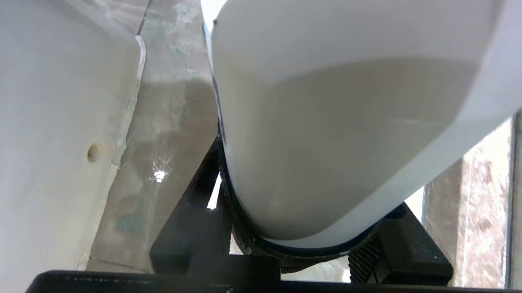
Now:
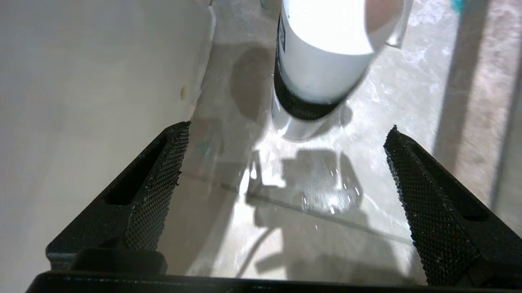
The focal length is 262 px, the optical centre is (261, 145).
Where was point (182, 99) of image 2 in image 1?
[93, 161]
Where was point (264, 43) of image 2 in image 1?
[208, 80]
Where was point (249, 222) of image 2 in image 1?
out of view
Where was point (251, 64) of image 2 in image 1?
[192, 107]
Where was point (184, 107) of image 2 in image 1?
[100, 170]
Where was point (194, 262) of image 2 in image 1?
out of view
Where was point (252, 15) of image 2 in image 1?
[192, 45]
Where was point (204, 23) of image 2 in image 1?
[126, 57]
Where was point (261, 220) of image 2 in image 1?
out of view
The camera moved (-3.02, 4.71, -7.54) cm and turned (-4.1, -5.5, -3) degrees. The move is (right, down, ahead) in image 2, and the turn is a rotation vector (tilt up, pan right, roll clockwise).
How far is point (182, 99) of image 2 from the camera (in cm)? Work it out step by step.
Match in image 1: (93, 161)
Lens distortion: small
With the camera's turn undone = (93, 161) rotated by (4.1, 5.5, 3) degrees = (127, 134)
Disparity in x = 127 - 182 = -55 px
Pixels from centre = 127 - 261 = -134 px
Depth = (focal length * move right - pixels from centre * move ahead) / disparity = (262 * (-3.02) - (-134) * (-7.54)) / (-55) = (-791.24 - 1010.36) / (-55) = -1801.6 / (-55) = 32.8 cm
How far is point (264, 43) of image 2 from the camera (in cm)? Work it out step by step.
Match in image 1: (208, 80)
Lens distortion: small
With the camera's turn undone = (208, 80) rotated by (4.1, 5.5, 3) degrees = (237, 59)
Disparity in x = 237 - 264 = -27 px
Pixels from centre = 237 - 261 = -24 px
Depth = (focal length * move right - pixels from centre * move ahead) / disparity = (262 * (-3.02) - (-24) * (-7.54)) / (-27) = (-791.24 - 180.96) / (-27) = -972.2 / (-27) = 36.0 cm
